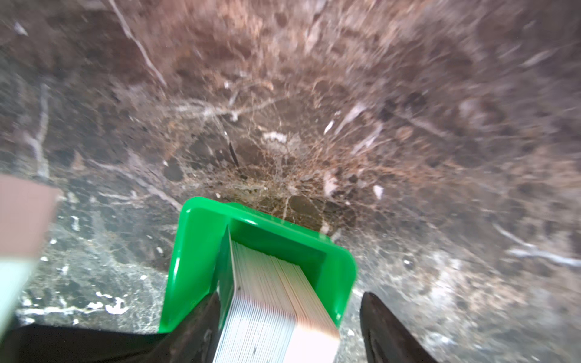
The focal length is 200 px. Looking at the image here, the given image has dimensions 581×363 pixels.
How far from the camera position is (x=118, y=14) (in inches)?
5.62

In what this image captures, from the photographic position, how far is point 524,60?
4.34 inches

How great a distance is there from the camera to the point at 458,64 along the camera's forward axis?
0.377ft

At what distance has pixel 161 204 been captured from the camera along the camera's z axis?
156 mm

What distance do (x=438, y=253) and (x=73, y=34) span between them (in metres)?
0.29

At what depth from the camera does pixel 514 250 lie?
122mm

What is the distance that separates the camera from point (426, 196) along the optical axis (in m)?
0.13

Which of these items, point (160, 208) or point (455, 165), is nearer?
point (455, 165)

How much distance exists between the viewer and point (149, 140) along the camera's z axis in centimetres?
15.1

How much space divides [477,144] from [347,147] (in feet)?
0.24

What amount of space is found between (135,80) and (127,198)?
8.3 centimetres

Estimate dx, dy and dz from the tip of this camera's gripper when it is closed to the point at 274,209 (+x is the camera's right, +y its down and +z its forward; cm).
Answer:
(-0.9, -3.7, 4.8)

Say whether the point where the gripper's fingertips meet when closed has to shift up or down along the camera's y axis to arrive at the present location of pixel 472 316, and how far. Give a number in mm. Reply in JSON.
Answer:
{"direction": "down", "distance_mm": 27}

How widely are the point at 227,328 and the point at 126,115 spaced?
15.7cm

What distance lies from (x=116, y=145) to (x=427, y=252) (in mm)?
233

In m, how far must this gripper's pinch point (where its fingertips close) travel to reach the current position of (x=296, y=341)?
0.01

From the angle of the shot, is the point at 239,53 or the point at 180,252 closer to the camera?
the point at 180,252

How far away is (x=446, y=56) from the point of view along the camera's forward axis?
0.12m

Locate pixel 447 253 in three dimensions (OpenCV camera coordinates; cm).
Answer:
(10.0, 3.8, 12.8)

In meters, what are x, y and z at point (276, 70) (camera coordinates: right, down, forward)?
(-0.008, -0.071, 0.131)

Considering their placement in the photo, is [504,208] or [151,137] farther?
[151,137]

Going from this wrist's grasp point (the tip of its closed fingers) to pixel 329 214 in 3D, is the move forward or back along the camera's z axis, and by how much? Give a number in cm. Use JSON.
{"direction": "forward", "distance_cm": 4.2}

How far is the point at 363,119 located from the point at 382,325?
10.2cm

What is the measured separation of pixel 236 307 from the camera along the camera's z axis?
0.291ft

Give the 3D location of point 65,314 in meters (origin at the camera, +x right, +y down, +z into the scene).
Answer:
(-0.205, 0.108, 0.186)
